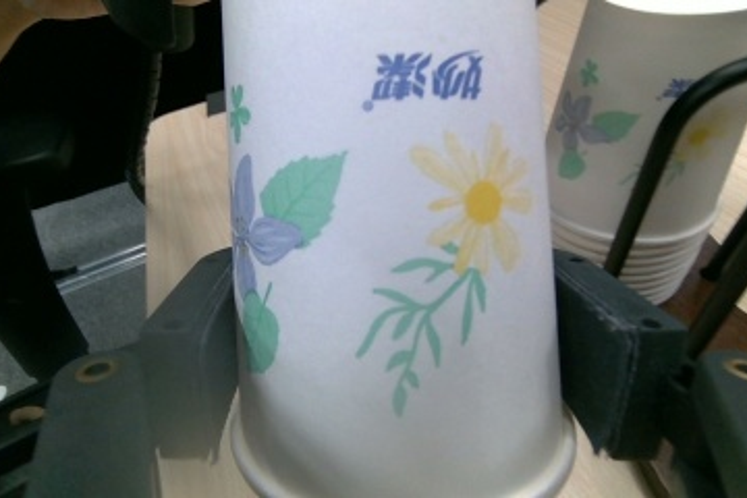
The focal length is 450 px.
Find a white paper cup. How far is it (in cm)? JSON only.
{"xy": [401, 401], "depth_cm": 5.5}
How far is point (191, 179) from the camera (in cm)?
35.7
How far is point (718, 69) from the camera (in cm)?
11.6
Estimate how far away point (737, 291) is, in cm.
12.3
